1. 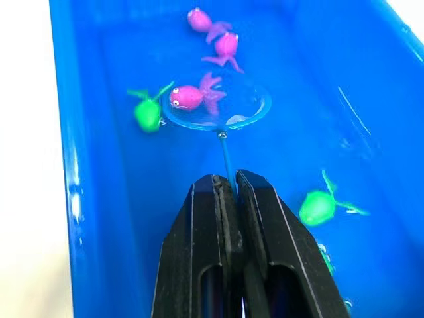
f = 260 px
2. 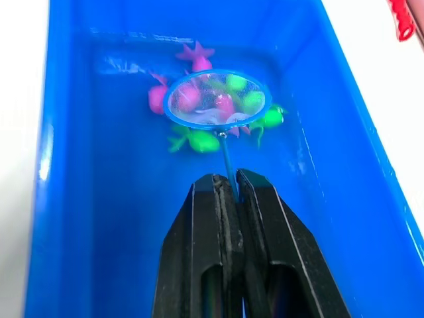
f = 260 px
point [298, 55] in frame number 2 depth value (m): 0.228
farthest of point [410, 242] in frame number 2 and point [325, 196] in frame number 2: point [325, 196] in frame number 2
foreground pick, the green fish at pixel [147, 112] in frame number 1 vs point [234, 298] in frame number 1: point [234, 298] in frame number 1
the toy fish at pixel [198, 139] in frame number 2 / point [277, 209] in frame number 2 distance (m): 0.128
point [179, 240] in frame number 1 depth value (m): 0.061
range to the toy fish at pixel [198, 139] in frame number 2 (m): 0.190
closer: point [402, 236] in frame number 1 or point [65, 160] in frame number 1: point [65, 160] in frame number 1
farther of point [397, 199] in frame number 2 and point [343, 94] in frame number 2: point [343, 94] in frame number 2
